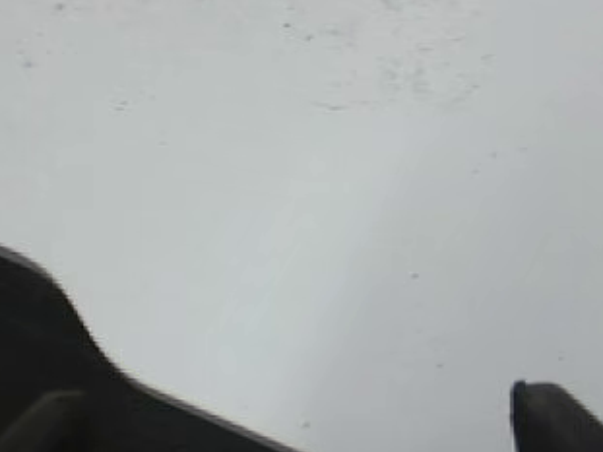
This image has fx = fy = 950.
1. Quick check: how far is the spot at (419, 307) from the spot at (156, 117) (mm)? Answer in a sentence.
The actual distance between the spot at (419, 307) and the spot at (156, 117) is close to 120 mm.
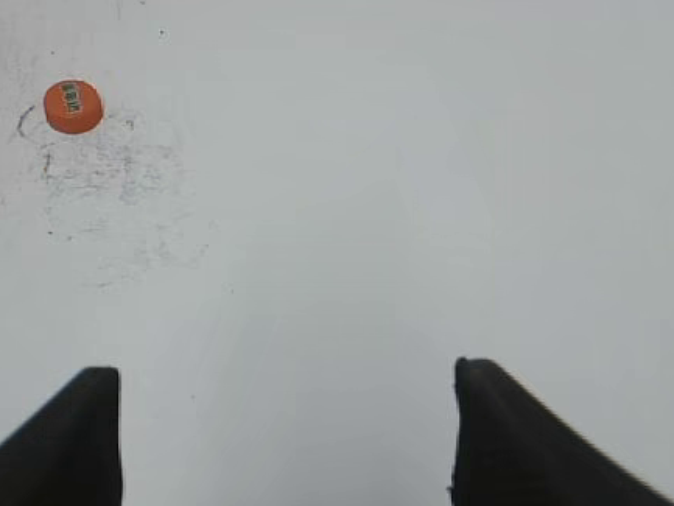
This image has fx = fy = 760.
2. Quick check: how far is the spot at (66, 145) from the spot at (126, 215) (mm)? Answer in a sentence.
The actual distance between the spot at (66, 145) and the spot at (126, 215) is close to 57 mm.
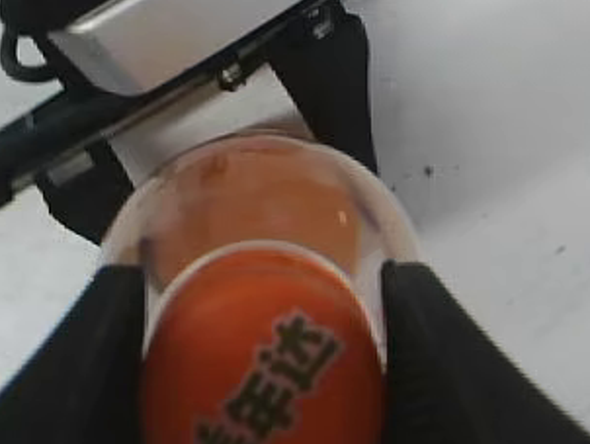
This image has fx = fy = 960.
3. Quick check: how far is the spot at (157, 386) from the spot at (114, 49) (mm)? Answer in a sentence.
The actual distance between the spot at (157, 386) and the spot at (114, 49) is close to 111 mm.
